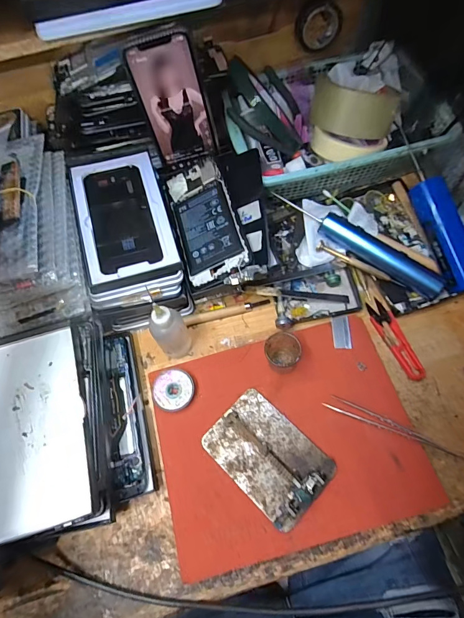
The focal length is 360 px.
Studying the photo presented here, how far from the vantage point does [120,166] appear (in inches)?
17.05

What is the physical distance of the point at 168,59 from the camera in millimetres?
368

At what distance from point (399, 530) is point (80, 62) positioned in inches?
23.16

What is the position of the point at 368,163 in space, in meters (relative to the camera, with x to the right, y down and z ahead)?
(0.162, -0.173, 0.427)

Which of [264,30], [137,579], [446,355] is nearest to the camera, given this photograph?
[137,579]

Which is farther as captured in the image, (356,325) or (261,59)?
(261,59)

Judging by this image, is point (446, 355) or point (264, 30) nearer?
point (446, 355)

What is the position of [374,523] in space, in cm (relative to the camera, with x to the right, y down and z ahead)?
(13.1, 19.8, 33.1)

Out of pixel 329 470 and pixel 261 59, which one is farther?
pixel 261 59

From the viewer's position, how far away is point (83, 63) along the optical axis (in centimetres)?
40.5

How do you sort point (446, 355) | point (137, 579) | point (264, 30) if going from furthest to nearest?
point (264, 30) > point (446, 355) > point (137, 579)

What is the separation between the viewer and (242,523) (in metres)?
0.338

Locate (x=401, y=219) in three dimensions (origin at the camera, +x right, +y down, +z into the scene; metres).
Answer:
(0.219, -0.116, 0.465)

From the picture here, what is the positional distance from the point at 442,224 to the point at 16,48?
1.549ft

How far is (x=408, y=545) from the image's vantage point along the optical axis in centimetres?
45.5

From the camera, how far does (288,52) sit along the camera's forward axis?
1.552ft

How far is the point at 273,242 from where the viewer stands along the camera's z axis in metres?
0.467

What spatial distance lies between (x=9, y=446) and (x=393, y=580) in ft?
1.500

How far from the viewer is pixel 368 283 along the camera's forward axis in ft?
1.425

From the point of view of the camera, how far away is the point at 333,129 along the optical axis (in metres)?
0.460

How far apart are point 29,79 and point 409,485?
2.036ft

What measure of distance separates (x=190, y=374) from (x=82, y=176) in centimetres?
26.2

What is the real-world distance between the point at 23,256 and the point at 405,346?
1.300 ft
